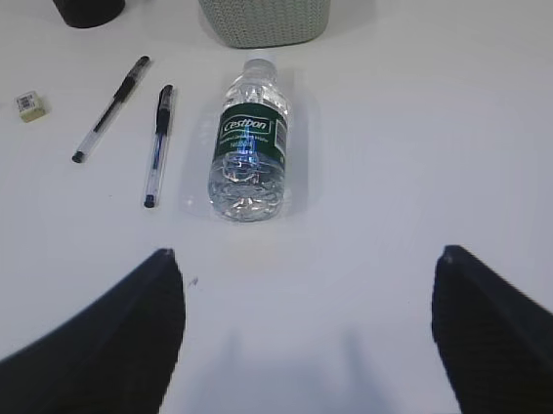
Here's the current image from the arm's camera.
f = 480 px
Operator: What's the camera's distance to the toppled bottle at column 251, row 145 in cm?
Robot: Roughly 37.1 cm
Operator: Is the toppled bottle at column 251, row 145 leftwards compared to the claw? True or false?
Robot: True
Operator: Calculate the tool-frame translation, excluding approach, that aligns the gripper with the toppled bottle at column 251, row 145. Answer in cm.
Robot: Left 3.7 cm, then down 6.9 cm
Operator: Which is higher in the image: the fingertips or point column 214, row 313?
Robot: The fingertips
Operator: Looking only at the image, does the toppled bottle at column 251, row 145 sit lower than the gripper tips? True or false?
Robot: False
